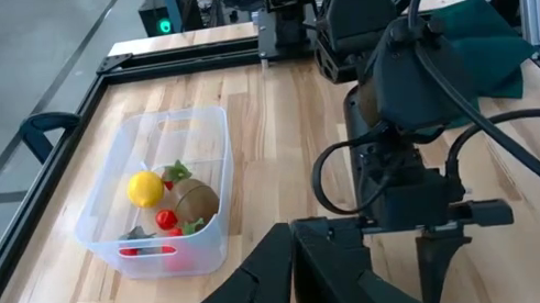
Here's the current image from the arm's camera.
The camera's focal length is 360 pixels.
Q1. If this photo were rotated 90 degrees clockwise, would the lemon seen at (145, 186) end up nearer the bottom or top?
1) top
2) bottom
A1. 1

Q2. With x increasing rightward, is the step dx from the image centre to the lemon seen at (145, 186) positive?
1) yes
2) no
A2. 2

